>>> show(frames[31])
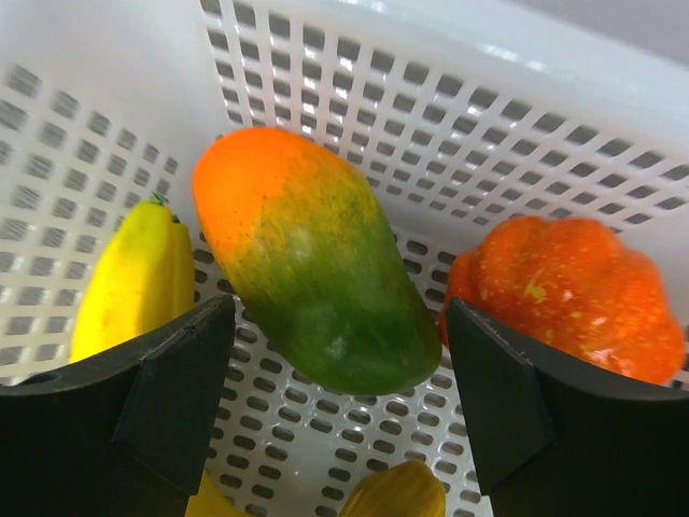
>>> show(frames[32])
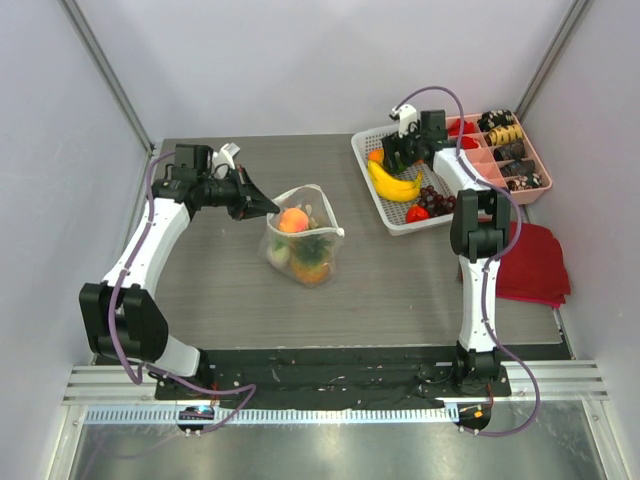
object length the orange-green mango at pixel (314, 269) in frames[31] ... 11.0cm
